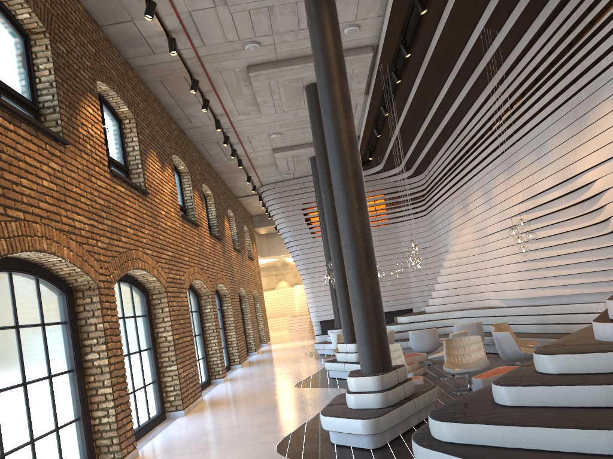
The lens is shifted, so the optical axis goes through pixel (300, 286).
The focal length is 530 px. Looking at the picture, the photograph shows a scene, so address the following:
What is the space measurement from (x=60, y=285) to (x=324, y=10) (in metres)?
4.46

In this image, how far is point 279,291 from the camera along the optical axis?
124ft

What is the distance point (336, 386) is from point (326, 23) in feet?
20.4

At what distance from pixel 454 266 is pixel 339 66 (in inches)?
337

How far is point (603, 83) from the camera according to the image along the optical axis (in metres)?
6.62

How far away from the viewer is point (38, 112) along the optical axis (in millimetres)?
6041

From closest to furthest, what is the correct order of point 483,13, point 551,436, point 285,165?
point 551,436 → point 483,13 → point 285,165

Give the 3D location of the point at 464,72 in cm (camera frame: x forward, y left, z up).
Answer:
(1017, -316, 414)

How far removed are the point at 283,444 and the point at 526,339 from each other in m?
5.20

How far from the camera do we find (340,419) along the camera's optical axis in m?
5.72

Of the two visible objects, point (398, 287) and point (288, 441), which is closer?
point (288, 441)

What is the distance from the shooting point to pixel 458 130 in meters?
13.0

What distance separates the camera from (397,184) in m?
18.6

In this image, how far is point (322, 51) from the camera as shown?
6.21 metres

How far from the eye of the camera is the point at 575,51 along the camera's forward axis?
23.9ft

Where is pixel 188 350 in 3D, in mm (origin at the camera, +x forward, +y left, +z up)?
(10171, 2149, -1236)

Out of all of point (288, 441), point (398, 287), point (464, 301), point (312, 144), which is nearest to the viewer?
point (288, 441)

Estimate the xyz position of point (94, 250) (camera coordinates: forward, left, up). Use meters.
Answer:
(6.42, 2.51, 0.44)

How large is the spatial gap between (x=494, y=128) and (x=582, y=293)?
12.1ft

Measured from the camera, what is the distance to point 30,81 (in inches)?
237

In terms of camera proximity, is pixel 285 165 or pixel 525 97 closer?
pixel 525 97

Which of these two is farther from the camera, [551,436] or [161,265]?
[161,265]

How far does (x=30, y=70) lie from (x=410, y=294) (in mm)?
14370
